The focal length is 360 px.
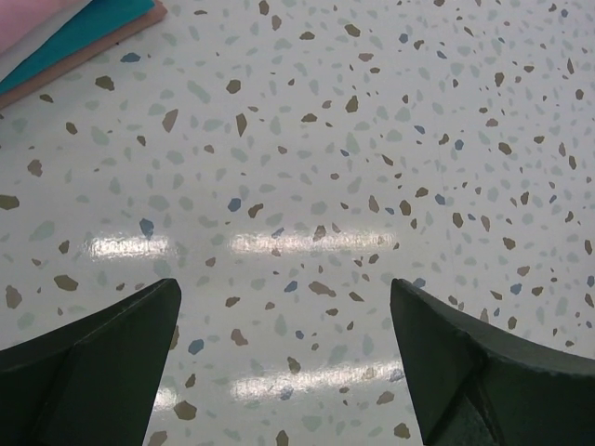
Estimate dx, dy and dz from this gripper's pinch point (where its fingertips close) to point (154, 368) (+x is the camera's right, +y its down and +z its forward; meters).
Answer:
(-0.043, 0.024, -0.026)

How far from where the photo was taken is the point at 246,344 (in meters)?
0.357

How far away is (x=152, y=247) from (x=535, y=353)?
34.0 centimetres

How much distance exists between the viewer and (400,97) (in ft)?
1.483

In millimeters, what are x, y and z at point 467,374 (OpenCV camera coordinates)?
(37, 34, 82)

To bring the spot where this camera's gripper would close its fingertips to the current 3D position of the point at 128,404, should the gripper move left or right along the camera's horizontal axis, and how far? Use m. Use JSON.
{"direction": "left", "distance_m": 0.042}

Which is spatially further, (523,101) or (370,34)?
(523,101)

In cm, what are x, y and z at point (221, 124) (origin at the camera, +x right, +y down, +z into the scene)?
(-8.8, -10.9, 39.1)

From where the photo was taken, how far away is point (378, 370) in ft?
1.262

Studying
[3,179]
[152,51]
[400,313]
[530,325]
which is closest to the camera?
[400,313]

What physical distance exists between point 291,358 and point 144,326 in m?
0.273

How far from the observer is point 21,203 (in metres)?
0.332

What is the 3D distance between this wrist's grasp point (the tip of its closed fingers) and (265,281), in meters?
0.229

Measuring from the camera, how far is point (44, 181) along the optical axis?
1.113 ft

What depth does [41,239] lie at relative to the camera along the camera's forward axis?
1.083 ft

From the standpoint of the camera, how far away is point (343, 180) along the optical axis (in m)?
0.413

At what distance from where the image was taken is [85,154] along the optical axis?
0.352m

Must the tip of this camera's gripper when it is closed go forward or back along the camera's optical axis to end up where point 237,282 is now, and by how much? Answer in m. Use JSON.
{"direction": "forward", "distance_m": 0.217}

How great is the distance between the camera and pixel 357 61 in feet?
1.463

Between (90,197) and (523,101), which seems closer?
(90,197)

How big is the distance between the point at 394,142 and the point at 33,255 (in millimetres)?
395

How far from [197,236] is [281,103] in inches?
6.96

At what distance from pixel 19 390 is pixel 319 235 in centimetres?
33.9

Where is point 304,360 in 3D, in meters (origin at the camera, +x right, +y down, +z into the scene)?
(0.001, 0.136, 0.368)

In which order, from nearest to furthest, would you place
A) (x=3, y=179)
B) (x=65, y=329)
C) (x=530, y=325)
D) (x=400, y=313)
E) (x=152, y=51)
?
(x=65, y=329), (x=400, y=313), (x=3, y=179), (x=152, y=51), (x=530, y=325)

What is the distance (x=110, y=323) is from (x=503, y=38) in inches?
24.09

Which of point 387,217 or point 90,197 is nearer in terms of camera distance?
point 90,197
